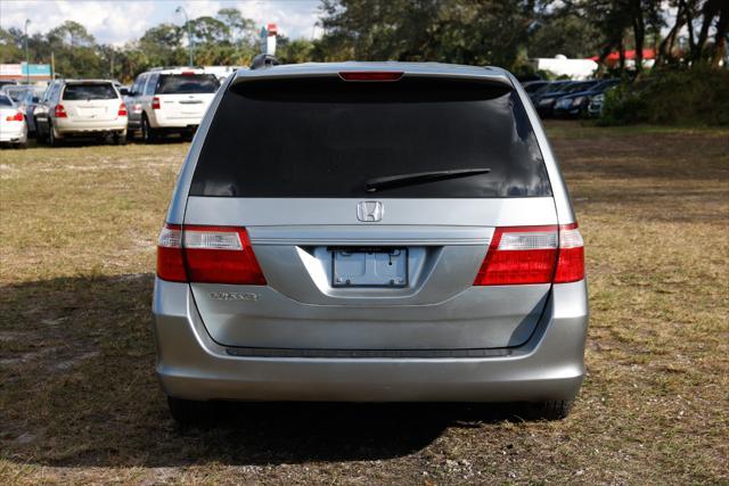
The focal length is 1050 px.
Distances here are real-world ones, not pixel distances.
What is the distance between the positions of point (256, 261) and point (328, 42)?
7151 centimetres

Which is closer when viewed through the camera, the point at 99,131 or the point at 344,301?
the point at 344,301

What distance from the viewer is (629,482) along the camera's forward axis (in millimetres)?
4305

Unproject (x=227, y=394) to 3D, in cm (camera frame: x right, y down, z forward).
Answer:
(-55, 61, 425)

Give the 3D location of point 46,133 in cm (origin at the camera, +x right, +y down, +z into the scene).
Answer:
(-870, -299, 2881)

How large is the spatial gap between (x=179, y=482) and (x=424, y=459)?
1.06 m

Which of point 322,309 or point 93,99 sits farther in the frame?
point 93,99

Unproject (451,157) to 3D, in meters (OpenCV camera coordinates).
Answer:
(0.35, -0.34, 4.20)

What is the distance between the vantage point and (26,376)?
590cm

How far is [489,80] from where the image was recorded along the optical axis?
4.41 metres

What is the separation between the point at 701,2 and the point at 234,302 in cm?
4404

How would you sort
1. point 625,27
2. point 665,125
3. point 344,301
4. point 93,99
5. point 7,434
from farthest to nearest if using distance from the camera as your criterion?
point 625,27
point 665,125
point 93,99
point 7,434
point 344,301

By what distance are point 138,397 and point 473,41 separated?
5688 cm

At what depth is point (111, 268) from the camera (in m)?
9.31

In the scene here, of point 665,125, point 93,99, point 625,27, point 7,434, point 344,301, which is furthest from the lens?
point 625,27

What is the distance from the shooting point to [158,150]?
25.2 meters

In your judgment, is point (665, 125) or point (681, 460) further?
point (665, 125)

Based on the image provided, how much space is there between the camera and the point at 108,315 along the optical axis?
24.5 feet

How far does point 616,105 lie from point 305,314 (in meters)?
31.0

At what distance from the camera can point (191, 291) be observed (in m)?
4.22

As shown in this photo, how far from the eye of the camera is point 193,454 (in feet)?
15.1

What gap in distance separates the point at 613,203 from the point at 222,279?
1080cm

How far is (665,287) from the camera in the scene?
8.34m
